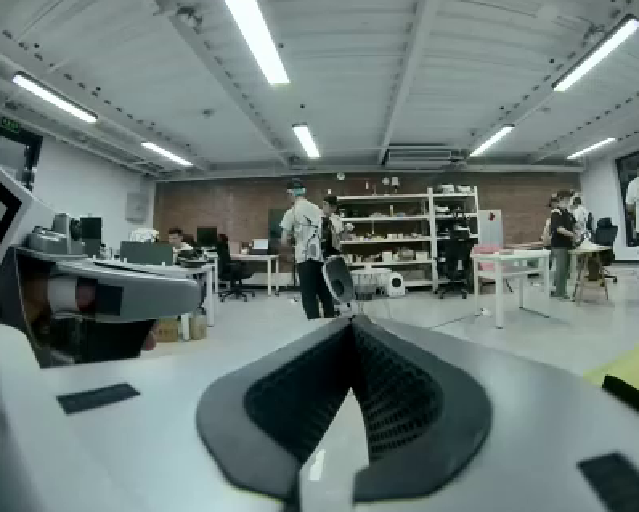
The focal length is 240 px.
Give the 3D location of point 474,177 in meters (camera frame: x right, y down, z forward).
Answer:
(3.197, -1.520, 4.204)

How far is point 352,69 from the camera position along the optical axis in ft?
6.854

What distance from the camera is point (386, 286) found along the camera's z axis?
4153 millimetres

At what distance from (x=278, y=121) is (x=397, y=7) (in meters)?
2.389

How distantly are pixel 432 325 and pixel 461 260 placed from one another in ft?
4.638

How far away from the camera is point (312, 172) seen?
15.266 ft

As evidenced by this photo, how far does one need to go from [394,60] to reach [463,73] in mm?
873

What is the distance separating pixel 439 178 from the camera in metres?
4.323

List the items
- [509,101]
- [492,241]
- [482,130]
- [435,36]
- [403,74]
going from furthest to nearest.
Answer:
[492,241]
[482,130]
[509,101]
[403,74]
[435,36]

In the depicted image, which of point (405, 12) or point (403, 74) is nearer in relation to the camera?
point (405, 12)

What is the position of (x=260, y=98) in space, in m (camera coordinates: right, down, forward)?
(-0.814, -1.958, 2.673)

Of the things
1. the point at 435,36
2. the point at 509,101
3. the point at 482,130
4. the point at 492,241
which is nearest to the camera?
the point at 435,36

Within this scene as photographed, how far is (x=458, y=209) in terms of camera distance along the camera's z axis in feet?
13.821

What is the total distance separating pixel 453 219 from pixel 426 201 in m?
0.638

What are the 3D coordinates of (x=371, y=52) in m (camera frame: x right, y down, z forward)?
(0.465, -1.969, 1.795)

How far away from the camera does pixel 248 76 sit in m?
2.211

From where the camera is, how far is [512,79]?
6.001 feet

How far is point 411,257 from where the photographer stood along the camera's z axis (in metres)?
4.391

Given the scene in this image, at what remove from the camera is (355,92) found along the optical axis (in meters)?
2.507

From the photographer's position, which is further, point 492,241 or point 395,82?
point 492,241

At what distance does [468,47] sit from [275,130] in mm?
3008

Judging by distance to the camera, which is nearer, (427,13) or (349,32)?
(427,13)

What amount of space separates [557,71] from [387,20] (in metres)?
2.245
